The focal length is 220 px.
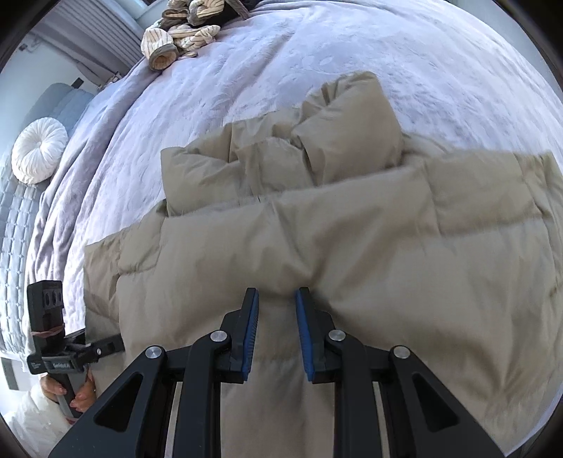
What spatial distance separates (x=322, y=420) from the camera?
102 mm

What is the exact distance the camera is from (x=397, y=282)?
117 millimetres

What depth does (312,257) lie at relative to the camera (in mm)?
134

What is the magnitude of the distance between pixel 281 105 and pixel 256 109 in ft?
0.13

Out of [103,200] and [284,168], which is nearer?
[284,168]

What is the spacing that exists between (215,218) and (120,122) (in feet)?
2.17

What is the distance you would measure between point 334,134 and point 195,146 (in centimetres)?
14.6

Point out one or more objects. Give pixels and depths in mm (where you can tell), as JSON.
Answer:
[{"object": "round white cushion", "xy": [38, 151]}, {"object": "sleeve", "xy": [345, 123], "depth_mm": 147}, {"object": "jacket", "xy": [352, 240], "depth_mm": 128}]

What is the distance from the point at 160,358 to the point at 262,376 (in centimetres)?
8.6

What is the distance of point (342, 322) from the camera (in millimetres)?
119

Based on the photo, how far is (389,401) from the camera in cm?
5.5

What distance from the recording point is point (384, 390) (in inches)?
2.42

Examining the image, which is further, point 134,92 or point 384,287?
point 134,92

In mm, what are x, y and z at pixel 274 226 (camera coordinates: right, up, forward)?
(-1, 9, 142)

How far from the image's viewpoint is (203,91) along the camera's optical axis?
0.34 metres

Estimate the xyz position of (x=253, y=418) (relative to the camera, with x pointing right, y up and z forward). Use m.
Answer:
(-0.016, -0.129, 0.118)

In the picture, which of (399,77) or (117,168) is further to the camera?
(117,168)

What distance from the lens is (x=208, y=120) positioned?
1.018ft
